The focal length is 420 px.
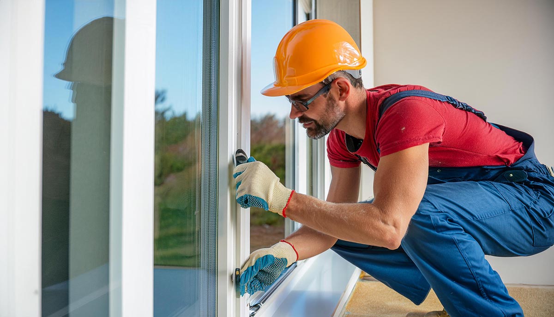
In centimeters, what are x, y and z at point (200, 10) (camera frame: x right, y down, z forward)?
(-19, -37, 107)

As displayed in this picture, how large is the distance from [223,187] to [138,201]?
1.21 ft

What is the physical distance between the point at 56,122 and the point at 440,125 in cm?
109

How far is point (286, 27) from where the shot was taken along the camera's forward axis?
2326mm

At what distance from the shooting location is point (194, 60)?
104 cm

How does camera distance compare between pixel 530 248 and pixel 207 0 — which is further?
pixel 530 248

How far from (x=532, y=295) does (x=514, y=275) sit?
0.45m

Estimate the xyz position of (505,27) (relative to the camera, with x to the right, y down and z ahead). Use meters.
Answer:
(1.72, -0.99, 3.20)

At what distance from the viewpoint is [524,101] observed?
3150 mm

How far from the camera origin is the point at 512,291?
2783 mm

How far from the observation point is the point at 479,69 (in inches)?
128

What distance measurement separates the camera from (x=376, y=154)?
1542 mm

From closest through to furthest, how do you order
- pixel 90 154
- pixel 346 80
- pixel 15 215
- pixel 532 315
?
pixel 15 215, pixel 90 154, pixel 346 80, pixel 532 315

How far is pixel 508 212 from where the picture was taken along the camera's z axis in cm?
153

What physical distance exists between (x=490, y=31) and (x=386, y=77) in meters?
0.83

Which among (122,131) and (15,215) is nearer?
(15,215)

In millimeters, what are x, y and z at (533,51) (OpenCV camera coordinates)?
(1899, -790, 3141)

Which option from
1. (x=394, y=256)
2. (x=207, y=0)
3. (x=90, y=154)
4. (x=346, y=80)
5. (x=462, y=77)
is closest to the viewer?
(x=90, y=154)

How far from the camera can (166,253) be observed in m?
0.95

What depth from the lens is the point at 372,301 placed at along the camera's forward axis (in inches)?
92.0

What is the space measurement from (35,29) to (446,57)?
3.25 metres

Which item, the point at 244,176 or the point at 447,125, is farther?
the point at 447,125

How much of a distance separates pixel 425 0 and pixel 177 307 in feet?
10.4
